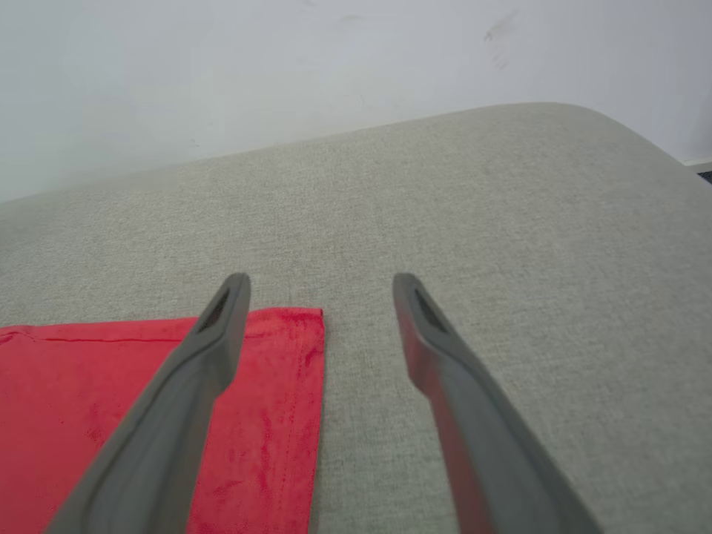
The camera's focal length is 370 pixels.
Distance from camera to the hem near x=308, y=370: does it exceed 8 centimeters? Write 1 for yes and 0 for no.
1

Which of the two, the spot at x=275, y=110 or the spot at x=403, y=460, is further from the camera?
The spot at x=275, y=110, by depth.

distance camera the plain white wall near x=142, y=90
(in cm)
Roughly 49.4 centimeters from the viewpoint.

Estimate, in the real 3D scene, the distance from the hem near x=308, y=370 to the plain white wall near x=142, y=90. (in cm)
Looks like 52.7 centimeters.

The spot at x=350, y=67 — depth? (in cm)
About 52.3 centimeters.

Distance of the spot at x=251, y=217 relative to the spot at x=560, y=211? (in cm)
approx 22.3 centimeters

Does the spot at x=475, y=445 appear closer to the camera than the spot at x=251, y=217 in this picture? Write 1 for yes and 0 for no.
1

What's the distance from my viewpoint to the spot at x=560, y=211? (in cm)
It's roughly 25.7 centimeters from the lens.

